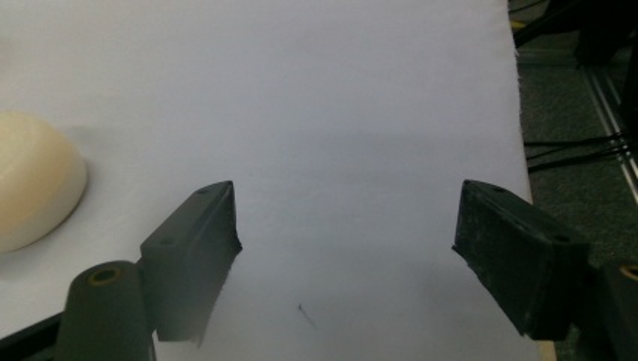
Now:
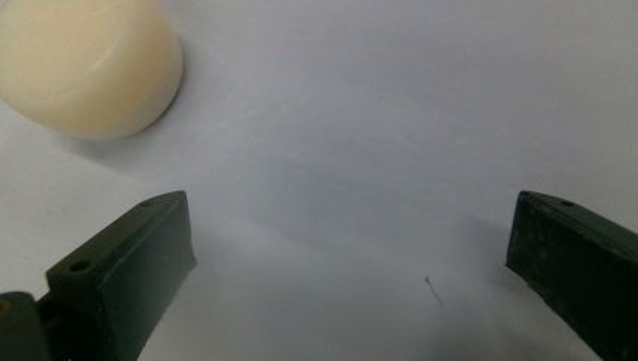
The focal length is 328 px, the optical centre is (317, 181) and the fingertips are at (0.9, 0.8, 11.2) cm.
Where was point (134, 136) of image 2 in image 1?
[29, 245]
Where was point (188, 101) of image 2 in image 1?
[89, 206]
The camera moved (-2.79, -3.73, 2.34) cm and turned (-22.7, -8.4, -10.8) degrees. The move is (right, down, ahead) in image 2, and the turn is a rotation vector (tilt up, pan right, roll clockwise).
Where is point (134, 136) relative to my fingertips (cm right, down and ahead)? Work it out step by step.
Same point in image 1: (29, 245)
Lens distortion: small
Without the rotation = (29, 245) rotated by (22.7, 8.4, 10.8) degrees = (103, 67)
Parallax in y = 67 - 136 = -69 px
Pixels from centre = 67 - 181 = -114 px
Depth = (focal length * move down - pixels from centre * move ahead) / parallax = (328 * (-3.73) - (-114) * 2.34) / (-69) = (-1223.44 - (-266.76)) / (-69) = -956.68 / (-69) = 13.9 cm
Right of the camera = (x - centre x) * depth / focal length = (134 - 317) * 13.9 / 328 = -7.8 cm
Down from the camera = (y - centre y) * depth / focal length = (136 - 181) * 13.9 / 328 = -1.9 cm
Offset = (right, down, depth) - fingertips = (-7.8, -1.9, 13.9) - (0.9, 0.8, 11.2) = (-8.7, -2.7, 2.7) cm
If I closed now, would that point be between the fingertips? no
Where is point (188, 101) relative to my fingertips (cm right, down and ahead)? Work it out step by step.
Same point in image 1: (89, 206)
Lens distortion: small
Without the rotation = (89, 206) rotated by (22.7, 8.4, 10.8) degrees = (152, 37)
Parallax in y = 37 - 101 = -64 px
Pixels from centre = 37 - 181 = -144 px
Depth = (focal length * move down - pixels from centre * move ahead) / parallax = (328 * (-3.73) - (-144) * 2.34) / (-64) = (-1223.44 - (-336.96)) / (-64) = -886.48 / (-64) = 13.9 cm
Right of the camera = (x - centre x) * depth / focal length = (188 - 317) * 13.9 / 328 = -5.5 cm
Down from the camera = (y - centre y) * depth / focal length = (101 - 181) * 13.9 / 328 = -3.4 cm
Offset = (right, down, depth) - fingertips = (-5.5, -3.4, 13.9) - (0.9, 0.8, 11.2) = (-6.4, -4.2, 2.7) cm
If I closed now, would that point be between the fingertips? no
